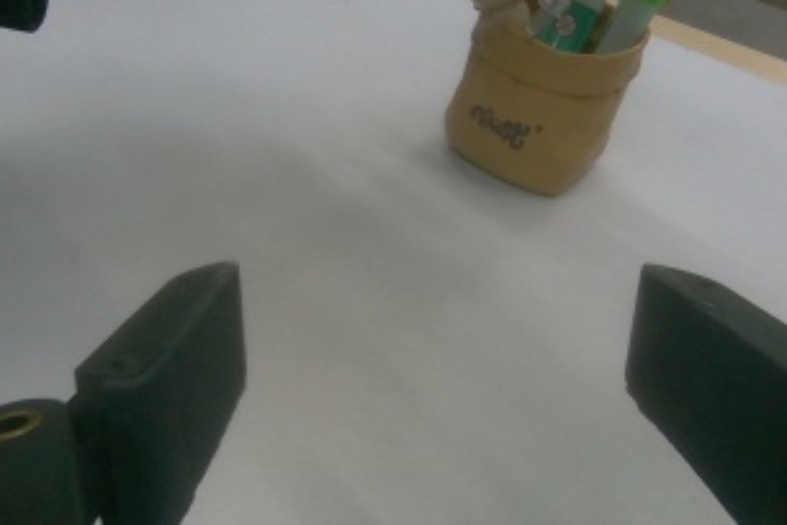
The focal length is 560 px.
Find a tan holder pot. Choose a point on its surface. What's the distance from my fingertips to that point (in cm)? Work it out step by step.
Where the fingertips would meet: pixel (429, 290), depth ≈ 11.2 cm
Tan holder pot: pixel (531, 111), depth ≈ 25.5 cm
Forward = object depth - fingertip depth = 25.5 - 11.2 = 14.3 cm
Right of the fingertips ≈ 5.8 cm
Down from the fingertips ≈ -7.3 cm
Distance = √(forward² + right² + down²) = √(14.3² + 5.8² + (-7.3)²) = 17.1 cm
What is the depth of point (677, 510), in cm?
17.9
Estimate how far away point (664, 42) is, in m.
0.42
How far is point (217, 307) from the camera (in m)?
0.09
